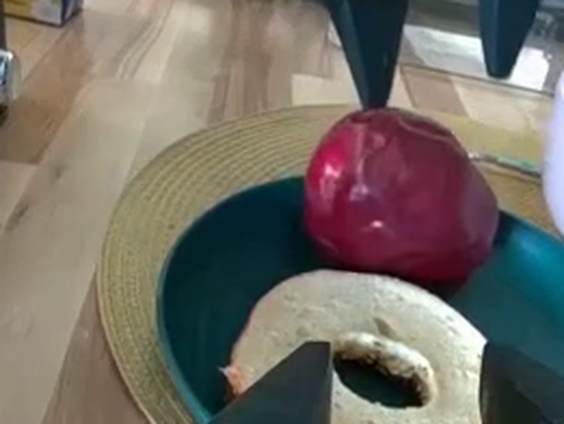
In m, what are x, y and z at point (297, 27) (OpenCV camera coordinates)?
(0.015, -0.159, 0.616)

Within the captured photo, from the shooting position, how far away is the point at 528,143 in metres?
0.483

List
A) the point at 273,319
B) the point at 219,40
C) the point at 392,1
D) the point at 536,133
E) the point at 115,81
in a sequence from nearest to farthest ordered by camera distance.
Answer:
the point at 273,319, the point at 392,1, the point at 115,81, the point at 536,133, the point at 219,40

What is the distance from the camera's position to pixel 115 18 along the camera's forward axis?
56.3cm

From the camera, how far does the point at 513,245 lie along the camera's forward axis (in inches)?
13.02

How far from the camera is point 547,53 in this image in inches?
26.10

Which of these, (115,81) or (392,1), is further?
(115,81)

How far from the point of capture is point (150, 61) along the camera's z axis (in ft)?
1.665

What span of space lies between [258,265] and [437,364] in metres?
0.094

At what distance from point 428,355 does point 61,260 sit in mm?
164

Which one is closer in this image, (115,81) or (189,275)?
(189,275)

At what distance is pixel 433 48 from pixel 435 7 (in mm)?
48

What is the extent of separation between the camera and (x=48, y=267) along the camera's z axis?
31.0cm

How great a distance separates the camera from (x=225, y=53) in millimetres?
542

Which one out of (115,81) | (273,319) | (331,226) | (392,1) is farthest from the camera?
(115,81)

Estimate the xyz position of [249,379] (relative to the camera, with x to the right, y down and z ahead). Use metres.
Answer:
(-0.010, 0.055, 0.231)

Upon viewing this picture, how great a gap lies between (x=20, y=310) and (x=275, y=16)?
1.377 feet

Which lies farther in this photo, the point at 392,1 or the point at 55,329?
the point at 392,1

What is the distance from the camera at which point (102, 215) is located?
34.6cm

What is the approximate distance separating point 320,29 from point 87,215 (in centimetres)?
34.6

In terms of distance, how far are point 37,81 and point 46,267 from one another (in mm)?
184

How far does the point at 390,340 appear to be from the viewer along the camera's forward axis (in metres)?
0.260

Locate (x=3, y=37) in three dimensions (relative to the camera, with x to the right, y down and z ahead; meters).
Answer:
(-0.144, -0.090, 0.385)
